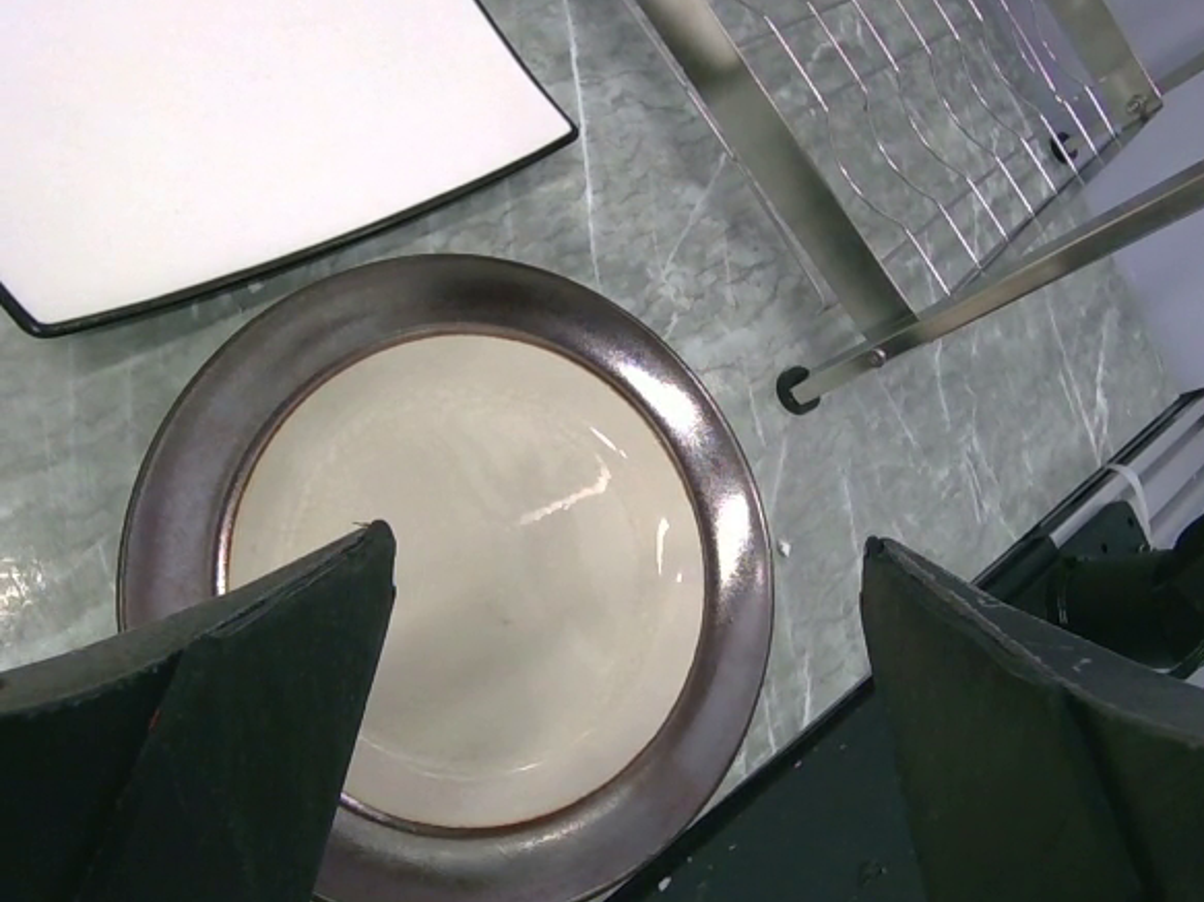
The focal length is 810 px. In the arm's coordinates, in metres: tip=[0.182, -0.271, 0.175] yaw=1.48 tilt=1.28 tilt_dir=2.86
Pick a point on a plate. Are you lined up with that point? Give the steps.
Plate: pixel (476, 403)
Going straight down, the gripper lands at: (403, 633)
Offset right in the picture ≈ 0.016 m
Offset up in the picture ≈ 0.085 m
Picture right, in the arm's axes = (cos(yaw), sin(yaw)) = (cos(1.48), sin(1.48)) = (0.091, 0.996)
Picture up, in the arm's axes = (-sin(yaw), cos(yaw)) = (-0.996, 0.091)
Move = offset right × picture right + offset up × picture up = 0.016 × (0.091, 0.996) + 0.085 × (-0.996, 0.091) = (-0.083, 0.024) m
Goal = tip + move = (0.182, -0.271) + (-0.083, 0.024) = (0.099, -0.247) m
Distance to move = √((-0.083)² + 0.024²) = 0.086 m
Lined up (within 0.02 m)? 0.086 ≥ 0.02, so no
